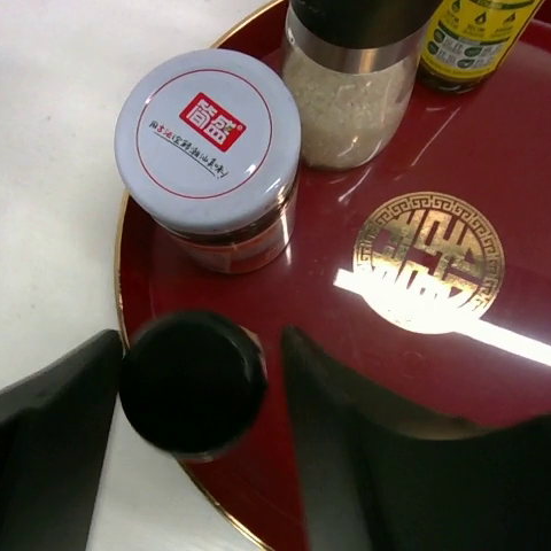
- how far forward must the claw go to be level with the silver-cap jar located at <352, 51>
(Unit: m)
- About 0.069 metres
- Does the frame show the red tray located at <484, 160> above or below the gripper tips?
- Above
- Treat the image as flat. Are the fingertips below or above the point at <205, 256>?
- Below
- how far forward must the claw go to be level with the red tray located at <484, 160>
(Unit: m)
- About 0.108 metres
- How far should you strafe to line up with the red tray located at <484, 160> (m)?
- 0.141 metres right
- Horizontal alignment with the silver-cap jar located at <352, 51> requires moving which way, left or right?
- Right
